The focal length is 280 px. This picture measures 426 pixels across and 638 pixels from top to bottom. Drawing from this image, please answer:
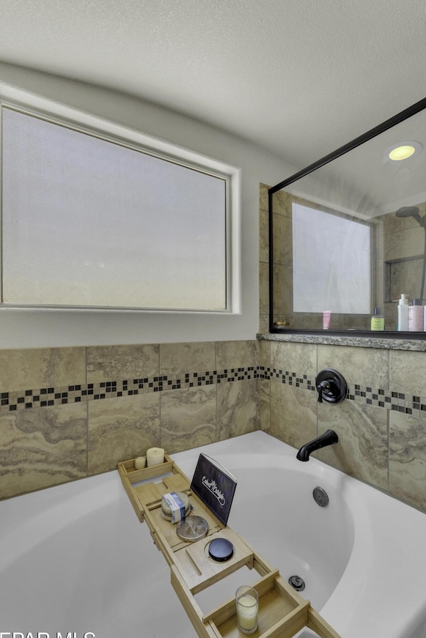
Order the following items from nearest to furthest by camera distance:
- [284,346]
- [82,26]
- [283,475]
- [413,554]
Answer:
[413,554]
[82,26]
[283,475]
[284,346]

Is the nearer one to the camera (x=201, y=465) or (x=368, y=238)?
(x=201, y=465)

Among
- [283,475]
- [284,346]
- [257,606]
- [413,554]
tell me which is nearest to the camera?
[257,606]

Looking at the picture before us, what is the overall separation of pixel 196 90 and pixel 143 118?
1.01 ft

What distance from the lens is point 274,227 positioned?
1.88m

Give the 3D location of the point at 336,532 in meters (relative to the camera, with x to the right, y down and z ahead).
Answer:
(0.51, 0.88, 1.14)

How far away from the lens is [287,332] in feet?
5.70

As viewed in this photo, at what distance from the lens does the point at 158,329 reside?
1.48 metres

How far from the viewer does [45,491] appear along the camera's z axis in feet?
3.94

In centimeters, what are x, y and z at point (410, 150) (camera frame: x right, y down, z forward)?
(94, -80, 134)

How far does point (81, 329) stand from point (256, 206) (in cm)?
130

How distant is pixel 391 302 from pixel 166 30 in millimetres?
1475

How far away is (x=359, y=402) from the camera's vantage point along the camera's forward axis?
1270 mm

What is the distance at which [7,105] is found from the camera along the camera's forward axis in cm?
126

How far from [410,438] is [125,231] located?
1598mm

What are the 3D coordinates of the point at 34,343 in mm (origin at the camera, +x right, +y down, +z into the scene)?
(-758, 104, 1203)

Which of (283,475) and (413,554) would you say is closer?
(413,554)

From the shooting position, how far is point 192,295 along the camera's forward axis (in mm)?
1693

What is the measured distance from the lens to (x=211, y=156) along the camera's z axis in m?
1.68

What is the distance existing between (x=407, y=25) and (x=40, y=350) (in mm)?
1927

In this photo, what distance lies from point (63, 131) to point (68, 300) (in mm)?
819

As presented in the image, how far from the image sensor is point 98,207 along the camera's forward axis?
4.70 ft

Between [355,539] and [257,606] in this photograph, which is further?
[355,539]
